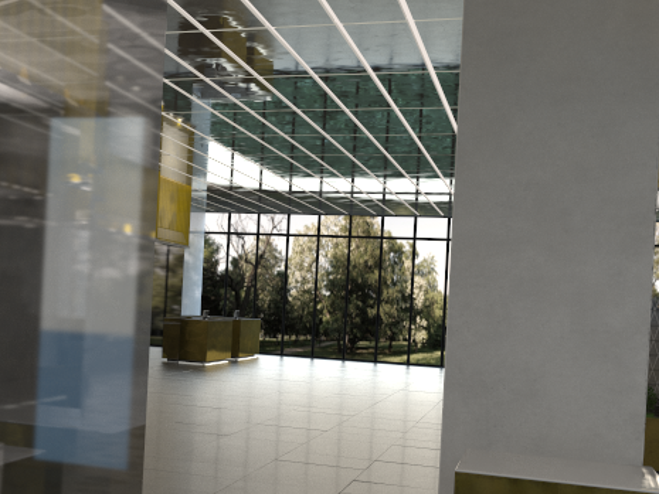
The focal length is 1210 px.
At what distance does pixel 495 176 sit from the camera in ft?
40.4

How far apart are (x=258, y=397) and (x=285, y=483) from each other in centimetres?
1360

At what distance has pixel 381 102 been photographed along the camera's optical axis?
76.4 feet

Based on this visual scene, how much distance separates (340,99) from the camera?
23.0m

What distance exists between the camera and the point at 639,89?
12.2 metres

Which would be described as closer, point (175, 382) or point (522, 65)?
point (522, 65)

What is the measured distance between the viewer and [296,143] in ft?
97.5

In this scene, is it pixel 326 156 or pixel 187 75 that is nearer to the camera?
pixel 187 75

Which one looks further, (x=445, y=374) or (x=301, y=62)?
(x=301, y=62)

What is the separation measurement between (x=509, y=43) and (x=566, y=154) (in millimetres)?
1143

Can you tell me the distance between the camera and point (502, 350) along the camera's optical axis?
12.2 m

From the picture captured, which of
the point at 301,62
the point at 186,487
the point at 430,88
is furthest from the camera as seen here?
the point at 430,88

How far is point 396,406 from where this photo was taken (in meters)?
29.5

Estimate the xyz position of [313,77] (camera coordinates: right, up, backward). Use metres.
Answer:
(-0.28, 2.75, -20.80)

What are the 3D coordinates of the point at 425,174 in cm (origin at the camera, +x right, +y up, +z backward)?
(239, 194, -3571)

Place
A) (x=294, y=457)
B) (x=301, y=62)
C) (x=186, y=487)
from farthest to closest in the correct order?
(x=301, y=62) > (x=294, y=457) > (x=186, y=487)

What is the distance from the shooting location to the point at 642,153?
479 inches

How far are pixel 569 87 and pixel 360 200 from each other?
1280 inches

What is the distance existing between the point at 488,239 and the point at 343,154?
19.3 m

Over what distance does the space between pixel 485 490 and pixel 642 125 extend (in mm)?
4368

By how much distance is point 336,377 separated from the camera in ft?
130

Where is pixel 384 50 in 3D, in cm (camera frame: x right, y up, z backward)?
(70, 279, -1856)

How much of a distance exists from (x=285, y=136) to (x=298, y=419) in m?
7.00
